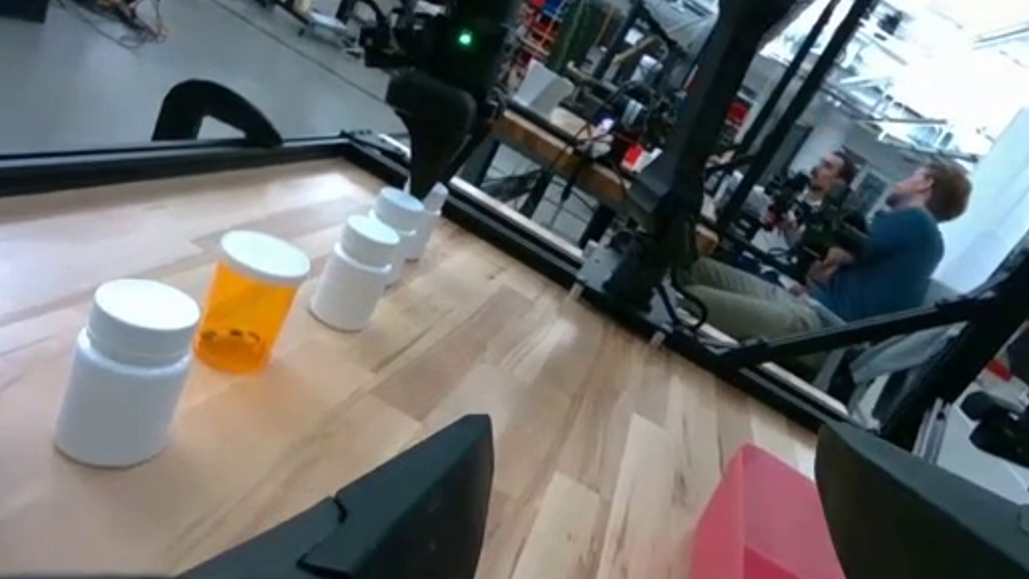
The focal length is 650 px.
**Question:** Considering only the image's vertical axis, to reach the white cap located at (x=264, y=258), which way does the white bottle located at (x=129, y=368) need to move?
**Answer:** Up.

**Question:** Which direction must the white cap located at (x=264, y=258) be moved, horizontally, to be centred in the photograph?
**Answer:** Right.

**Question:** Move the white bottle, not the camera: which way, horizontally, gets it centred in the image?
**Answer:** Right.

